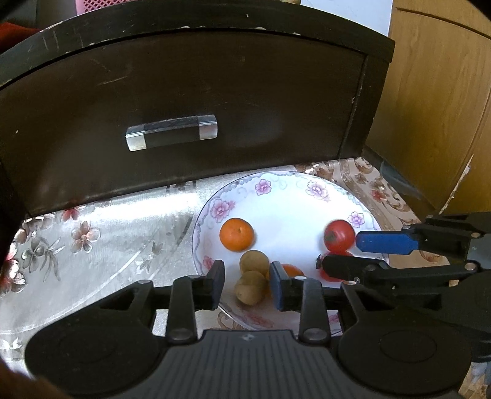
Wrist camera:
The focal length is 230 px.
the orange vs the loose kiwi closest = loose kiwi
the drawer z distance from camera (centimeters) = 21
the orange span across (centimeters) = 3
